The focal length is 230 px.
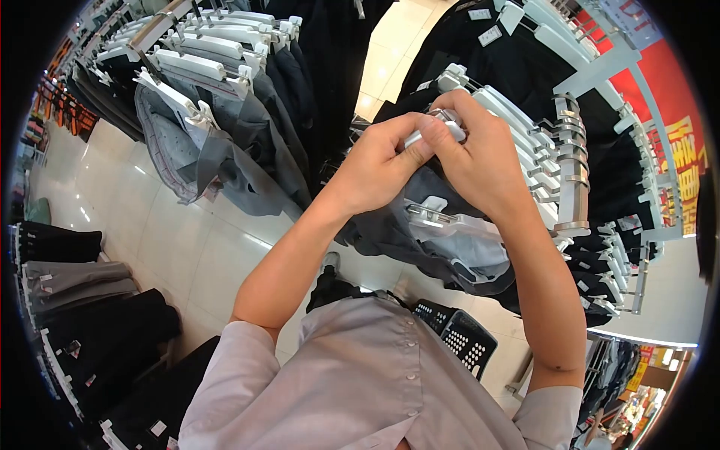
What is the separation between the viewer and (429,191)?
0.226 m

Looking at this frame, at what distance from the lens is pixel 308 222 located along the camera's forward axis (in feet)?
0.709

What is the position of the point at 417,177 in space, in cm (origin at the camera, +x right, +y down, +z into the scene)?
(5.4, -4.7, 21.7)

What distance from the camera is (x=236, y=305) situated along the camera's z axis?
0.830 feet

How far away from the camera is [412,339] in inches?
12.89

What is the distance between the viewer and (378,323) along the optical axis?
0.364 m

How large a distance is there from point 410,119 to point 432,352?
12.09 inches

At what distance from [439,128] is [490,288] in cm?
35.3

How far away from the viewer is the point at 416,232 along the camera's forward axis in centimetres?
41.0

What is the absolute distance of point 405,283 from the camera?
140.0cm

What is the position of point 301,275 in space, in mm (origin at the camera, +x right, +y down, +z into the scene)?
(-65, 54, 242)

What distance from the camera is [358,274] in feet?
4.929

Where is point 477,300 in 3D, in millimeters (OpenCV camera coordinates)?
(840, 542, 1455)

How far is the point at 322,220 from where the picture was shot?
212mm

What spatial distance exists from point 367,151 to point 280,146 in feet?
0.798
